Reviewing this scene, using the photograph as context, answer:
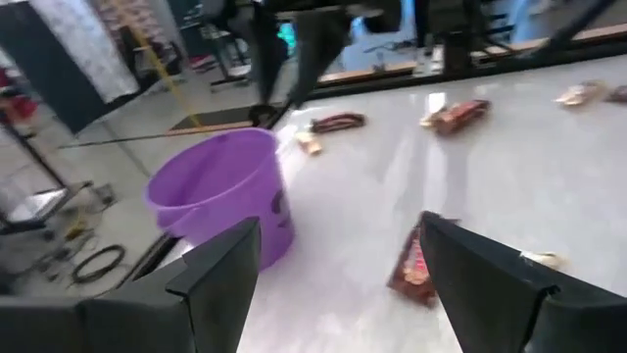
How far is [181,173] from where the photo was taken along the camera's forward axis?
37.4 cm

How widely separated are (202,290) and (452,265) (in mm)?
67

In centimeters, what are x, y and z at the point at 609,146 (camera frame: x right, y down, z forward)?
(32.7, -3.7, 35.0)

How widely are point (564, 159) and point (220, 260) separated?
0.41m

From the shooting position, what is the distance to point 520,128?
42.4 centimetres

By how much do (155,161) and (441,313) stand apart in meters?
3.22

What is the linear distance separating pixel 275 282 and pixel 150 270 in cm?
18.0

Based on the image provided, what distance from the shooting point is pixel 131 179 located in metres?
2.79

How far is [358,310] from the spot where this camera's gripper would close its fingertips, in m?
0.19

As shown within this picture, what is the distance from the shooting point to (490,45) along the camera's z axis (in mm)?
604

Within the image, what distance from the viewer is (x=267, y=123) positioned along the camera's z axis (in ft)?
2.18

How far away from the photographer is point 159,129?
12.305 ft

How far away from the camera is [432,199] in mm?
361

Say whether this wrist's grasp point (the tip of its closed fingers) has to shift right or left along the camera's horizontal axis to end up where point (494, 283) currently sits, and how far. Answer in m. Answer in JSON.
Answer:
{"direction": "right", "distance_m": 0.031}

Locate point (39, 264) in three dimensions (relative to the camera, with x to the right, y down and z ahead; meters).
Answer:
(-1.836, 0.560, 2.089)

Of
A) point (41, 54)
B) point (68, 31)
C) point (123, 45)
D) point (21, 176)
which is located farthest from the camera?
point (123, 45)

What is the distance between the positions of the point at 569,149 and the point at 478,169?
0.333ft

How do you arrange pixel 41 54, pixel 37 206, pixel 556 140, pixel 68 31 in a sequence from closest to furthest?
1. pixel 556 140
2. pixel 37 206
3. pixel 41 54
4. pixel 68 31

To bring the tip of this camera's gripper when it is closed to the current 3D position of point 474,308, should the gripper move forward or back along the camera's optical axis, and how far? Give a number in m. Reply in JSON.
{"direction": "back", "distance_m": 0.030}

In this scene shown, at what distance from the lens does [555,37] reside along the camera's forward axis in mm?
558

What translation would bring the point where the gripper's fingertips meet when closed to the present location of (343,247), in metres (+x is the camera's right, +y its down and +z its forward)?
(0.019, 0.053, 0.230)

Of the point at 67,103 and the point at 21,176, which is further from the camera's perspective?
the point at 67,103

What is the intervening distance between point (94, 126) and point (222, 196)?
18.264ft

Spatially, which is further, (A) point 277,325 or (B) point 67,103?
(B) point 67,103

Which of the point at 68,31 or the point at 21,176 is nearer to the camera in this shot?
the point at 21,176

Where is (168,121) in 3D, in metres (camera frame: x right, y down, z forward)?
(-1.831, -0.731, 3.939)

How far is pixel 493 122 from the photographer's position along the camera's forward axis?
0.45 m
